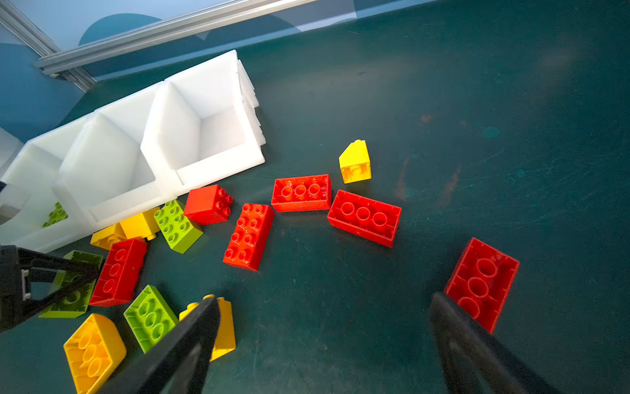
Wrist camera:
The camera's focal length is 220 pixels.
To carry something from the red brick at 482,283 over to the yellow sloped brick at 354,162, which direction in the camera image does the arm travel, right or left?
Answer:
left
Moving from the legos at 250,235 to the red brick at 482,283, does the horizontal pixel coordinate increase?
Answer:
yes
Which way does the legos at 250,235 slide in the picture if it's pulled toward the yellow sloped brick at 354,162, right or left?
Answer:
right
